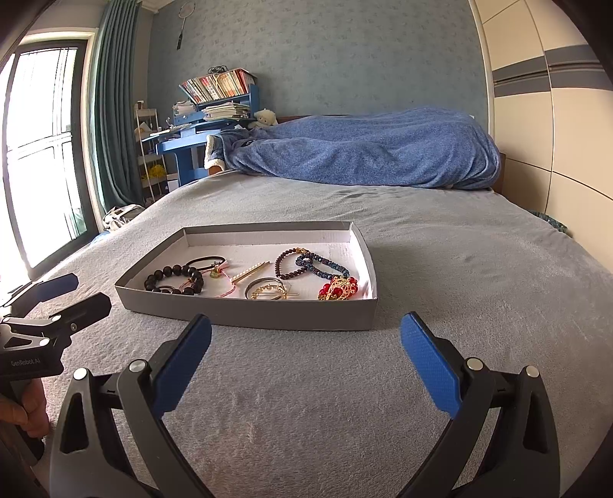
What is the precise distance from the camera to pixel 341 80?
1.405m

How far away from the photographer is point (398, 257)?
12.84 inches

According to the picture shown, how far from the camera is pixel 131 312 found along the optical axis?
0.227 m

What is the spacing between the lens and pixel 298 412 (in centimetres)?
13.4

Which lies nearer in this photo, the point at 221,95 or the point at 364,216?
the point at 364,216

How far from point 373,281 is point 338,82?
177.4 centimetres

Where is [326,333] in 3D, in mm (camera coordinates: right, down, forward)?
(20, 74, 204)

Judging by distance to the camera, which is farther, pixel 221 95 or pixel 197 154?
pixel 197 154

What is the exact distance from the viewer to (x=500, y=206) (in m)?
0.579

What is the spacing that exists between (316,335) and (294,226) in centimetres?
19.8

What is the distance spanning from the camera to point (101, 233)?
53.02 inches

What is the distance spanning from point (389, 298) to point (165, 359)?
0.227 metres

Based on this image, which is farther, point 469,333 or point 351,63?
point 351,63

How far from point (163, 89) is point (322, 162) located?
1986 millimetres

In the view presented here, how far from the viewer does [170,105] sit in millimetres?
1659

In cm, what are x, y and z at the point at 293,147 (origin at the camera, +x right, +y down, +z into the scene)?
(-5.0, -48.1, 101.7)

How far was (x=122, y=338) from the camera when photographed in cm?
18.5
